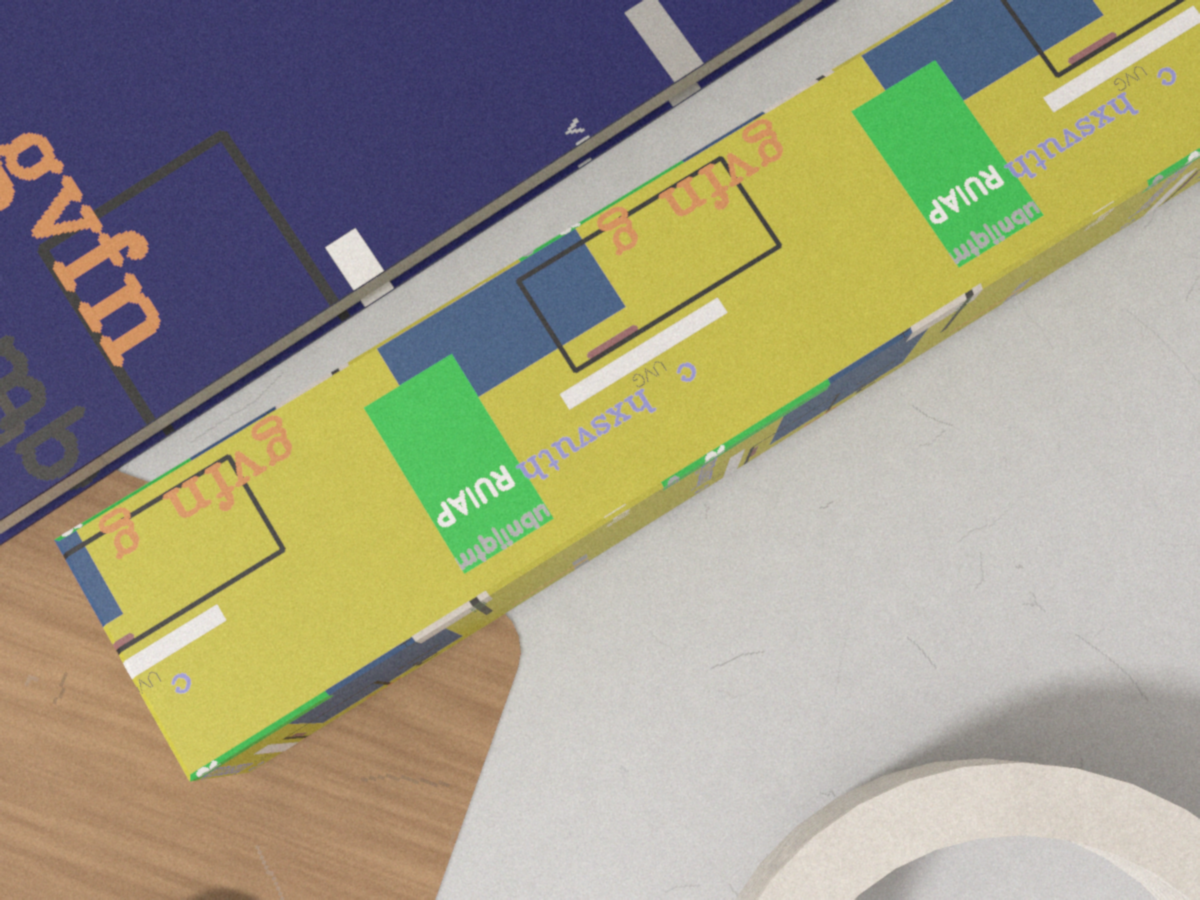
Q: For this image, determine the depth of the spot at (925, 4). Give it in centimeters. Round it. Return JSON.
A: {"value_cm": 28}
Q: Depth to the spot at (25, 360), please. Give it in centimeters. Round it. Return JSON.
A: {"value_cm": 26}
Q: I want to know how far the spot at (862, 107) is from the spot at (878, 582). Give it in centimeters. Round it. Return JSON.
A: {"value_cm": 8}
